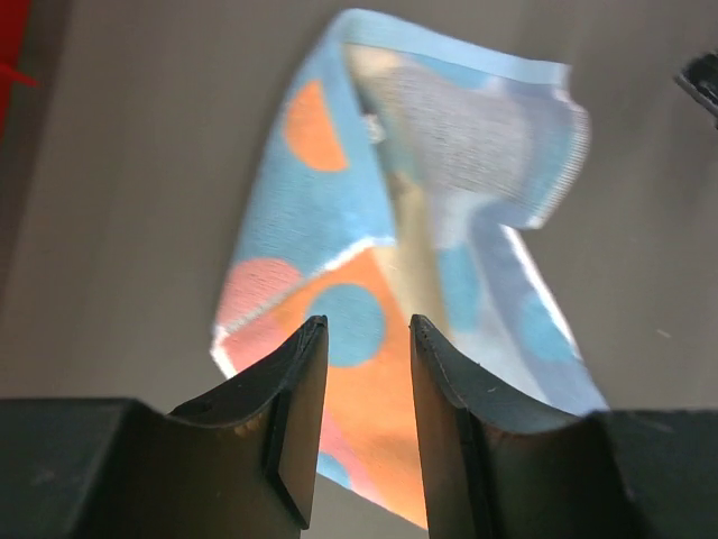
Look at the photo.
**Question:** How far are the tips of the gripper jaws from the towel seen at (422, 145)?
**Answer:** Approx. 0.118 m

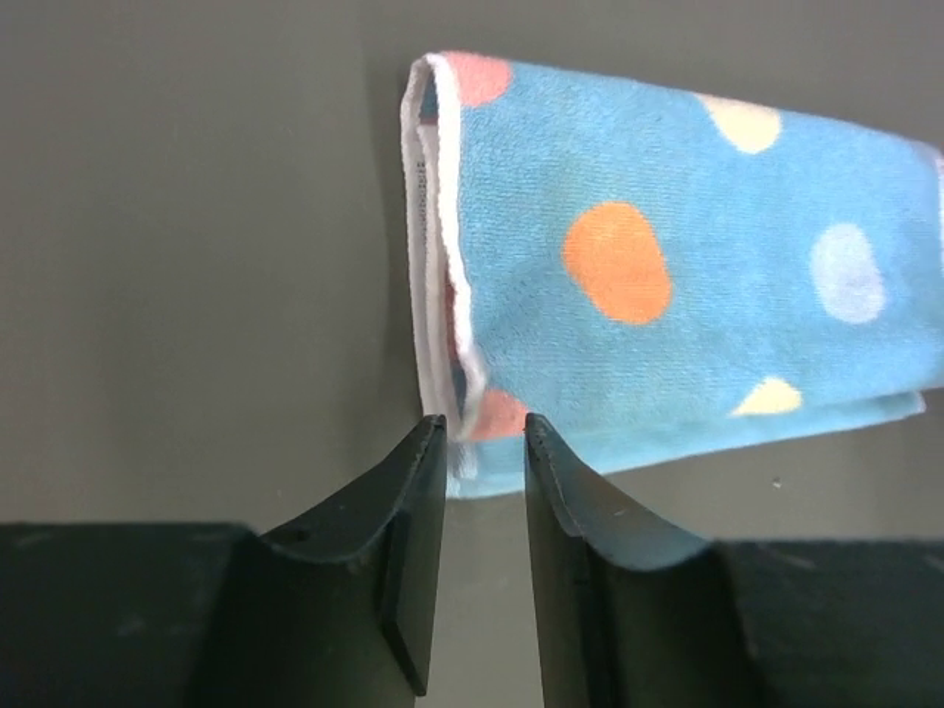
**Question:** How far are the tips of the gripper jaws from the towel seen at (670, 272)?
**Answer:** Approx. 0.100 m

